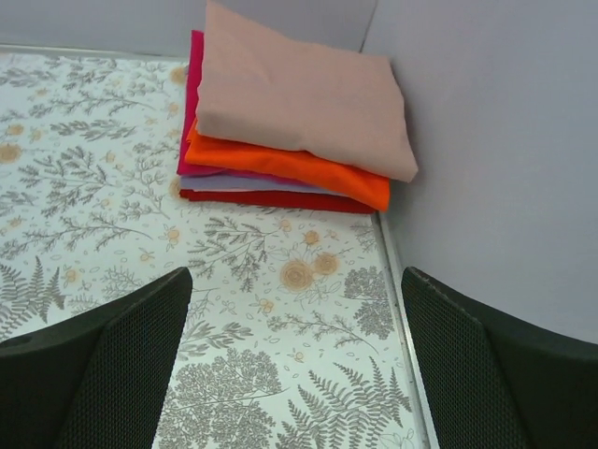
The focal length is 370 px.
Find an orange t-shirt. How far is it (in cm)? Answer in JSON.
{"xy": [368, 187], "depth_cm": 41.0}
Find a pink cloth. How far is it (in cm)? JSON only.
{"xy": [185, 168], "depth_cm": 40.1}
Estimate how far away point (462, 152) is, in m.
0.372
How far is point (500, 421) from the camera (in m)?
0.076
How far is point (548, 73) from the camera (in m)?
0.273
